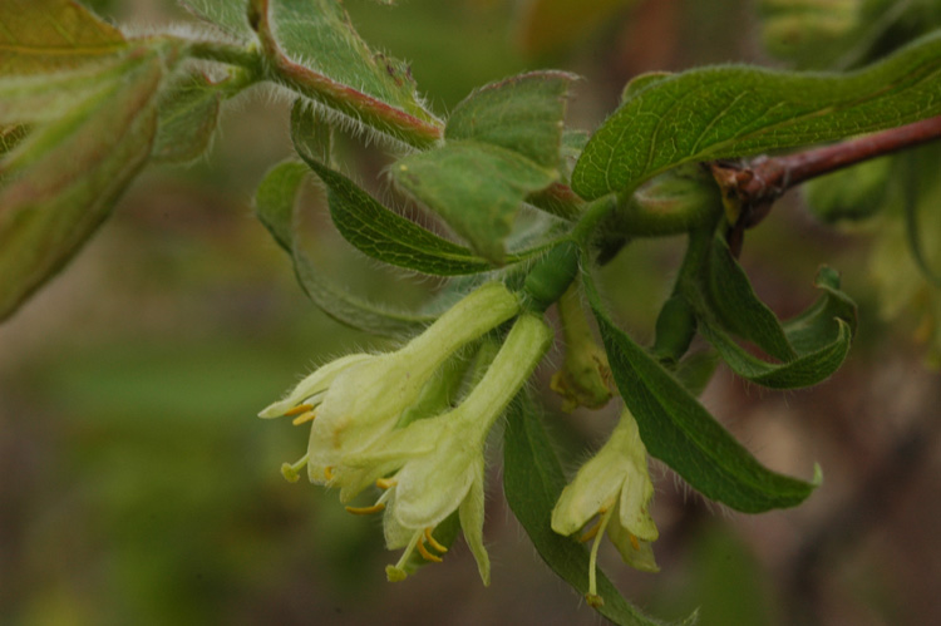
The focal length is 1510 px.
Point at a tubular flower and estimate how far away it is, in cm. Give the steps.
Pixel: (447, 457)
Opposite edges: (387, 572), (537, 316)
Span in the image = sqrt((537 - 387)^2 + (572 - 316)^2) = 297 px
Physical span: about 2.0 cm
Distance = focal length * physical span / span in the image = 1510 * 2.0 / 297 = 10.2 cm
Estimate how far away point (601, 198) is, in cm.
10.7
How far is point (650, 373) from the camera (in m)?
0.100
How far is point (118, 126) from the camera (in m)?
0.086
